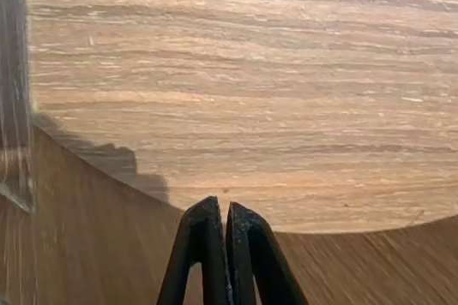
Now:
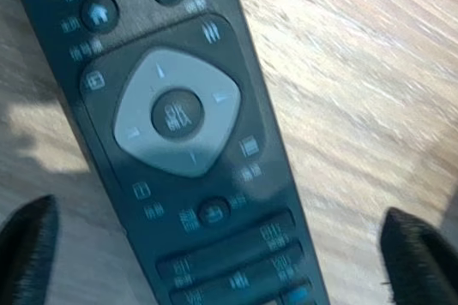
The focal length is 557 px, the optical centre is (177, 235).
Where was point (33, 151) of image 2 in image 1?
out of view
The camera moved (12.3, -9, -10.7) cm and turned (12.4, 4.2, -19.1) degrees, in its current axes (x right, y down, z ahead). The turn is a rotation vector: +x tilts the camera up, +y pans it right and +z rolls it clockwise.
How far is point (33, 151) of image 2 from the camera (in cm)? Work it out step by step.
In image 1: out of view, so can't triangulate
Estimated depth ≈ 16.2 cm
